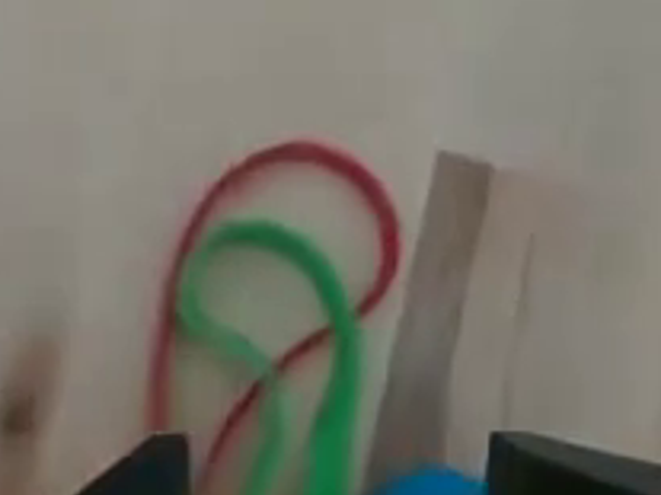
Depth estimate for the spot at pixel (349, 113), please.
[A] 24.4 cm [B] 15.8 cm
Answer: [B] 15.8 cm
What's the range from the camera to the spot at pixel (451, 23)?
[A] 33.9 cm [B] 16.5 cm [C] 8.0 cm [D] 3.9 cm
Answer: [B] 16.5 cm
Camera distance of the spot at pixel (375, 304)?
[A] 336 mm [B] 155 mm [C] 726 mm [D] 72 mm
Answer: [B] 155 mm
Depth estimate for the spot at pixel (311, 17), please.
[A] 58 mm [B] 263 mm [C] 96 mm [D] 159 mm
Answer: [D] 159 mm
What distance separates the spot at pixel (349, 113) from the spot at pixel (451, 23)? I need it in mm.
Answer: 22 mm.
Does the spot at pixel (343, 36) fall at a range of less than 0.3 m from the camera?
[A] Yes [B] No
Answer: [A] Yes
